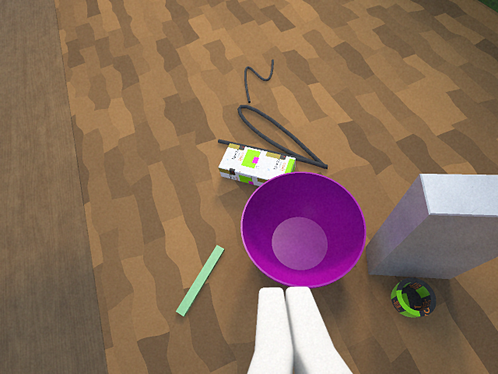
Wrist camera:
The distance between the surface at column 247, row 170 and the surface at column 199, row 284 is 13.5 centimetres.
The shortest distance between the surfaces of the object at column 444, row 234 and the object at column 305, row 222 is 1.1 centimetres.
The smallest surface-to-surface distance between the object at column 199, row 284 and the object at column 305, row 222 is 3.8 centimetres.
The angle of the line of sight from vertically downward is 30°.
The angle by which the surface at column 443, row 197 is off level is 0°.
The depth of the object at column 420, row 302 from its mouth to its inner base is 1.7 centimetres.
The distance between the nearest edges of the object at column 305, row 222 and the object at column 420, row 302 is 4.6 centimetres.
